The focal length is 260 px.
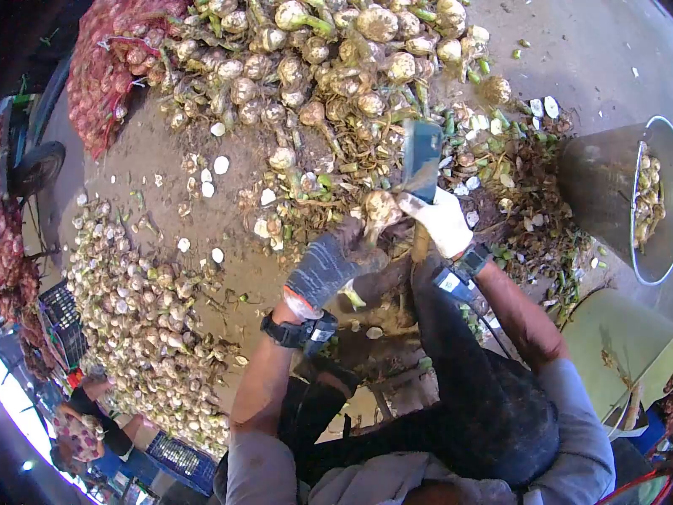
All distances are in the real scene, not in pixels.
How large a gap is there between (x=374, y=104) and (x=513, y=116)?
0.334 m

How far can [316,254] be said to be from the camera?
0.331m

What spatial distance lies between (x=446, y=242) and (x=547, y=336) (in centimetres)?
22.1

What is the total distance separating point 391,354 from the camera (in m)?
0.659

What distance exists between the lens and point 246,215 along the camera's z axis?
58.8 centimetres

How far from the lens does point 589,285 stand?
0.500m

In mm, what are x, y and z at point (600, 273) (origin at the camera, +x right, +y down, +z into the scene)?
(808, 60, 480)

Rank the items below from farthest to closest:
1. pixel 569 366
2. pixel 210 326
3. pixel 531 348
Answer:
pixel 210 326, pixel 531 348, pixel 569 366

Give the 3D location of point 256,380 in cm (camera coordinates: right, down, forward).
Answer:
(-11.6, 17.7, 31.9)

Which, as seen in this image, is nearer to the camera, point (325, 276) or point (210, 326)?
point (325, 276)

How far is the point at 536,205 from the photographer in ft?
1.448

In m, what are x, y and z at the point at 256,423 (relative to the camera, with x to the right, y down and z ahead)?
(-0.124, 0.247, 0.305)

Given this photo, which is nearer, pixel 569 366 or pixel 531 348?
pixel 569 366

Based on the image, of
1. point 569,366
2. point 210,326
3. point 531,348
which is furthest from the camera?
point 210,326

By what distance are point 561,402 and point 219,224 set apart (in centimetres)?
75.9

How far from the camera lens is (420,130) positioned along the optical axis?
0.295 metres

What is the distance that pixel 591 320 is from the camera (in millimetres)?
425

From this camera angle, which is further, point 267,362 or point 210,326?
point 210,326

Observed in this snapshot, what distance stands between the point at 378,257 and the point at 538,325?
0.874 feet

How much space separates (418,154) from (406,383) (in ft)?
2.059

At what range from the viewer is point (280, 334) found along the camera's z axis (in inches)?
12.56

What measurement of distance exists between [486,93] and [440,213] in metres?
0.331

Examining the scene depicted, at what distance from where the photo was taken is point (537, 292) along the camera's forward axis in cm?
52.9
